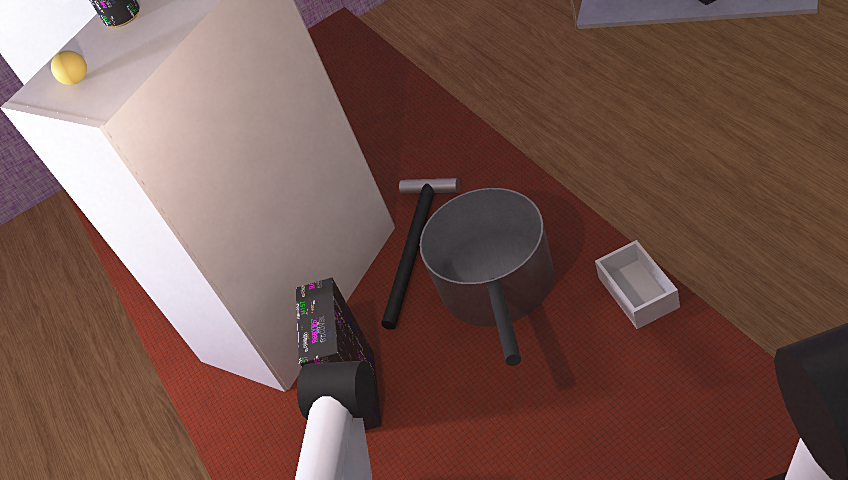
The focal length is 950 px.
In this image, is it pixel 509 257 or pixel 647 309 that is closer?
pixel 647 309

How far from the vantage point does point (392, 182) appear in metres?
1.810

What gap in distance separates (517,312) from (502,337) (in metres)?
0.176

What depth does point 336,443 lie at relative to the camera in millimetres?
1036

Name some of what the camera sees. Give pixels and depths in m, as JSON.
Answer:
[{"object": "tray", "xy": [637, 284], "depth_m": 1.495}, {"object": "ball", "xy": [69, 67], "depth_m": 1.180}]

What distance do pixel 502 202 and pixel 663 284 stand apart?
0.972 feet

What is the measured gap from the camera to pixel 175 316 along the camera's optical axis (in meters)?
1.526

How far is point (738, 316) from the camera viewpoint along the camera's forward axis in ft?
8.100

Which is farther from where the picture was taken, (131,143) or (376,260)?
(376,260)

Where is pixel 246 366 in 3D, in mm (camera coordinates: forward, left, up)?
(1546, 288, -206)

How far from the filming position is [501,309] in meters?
1.377

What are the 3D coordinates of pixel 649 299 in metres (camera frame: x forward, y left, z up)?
(1.470, -0.348, -0.092)

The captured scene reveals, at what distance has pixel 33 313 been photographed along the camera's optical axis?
3.234m

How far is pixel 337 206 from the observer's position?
5.132 ft

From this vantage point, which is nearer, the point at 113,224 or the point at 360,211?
the point at 113,224

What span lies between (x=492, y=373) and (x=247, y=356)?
1.271ft

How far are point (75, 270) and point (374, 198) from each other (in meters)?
2.024

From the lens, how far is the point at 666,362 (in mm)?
1393
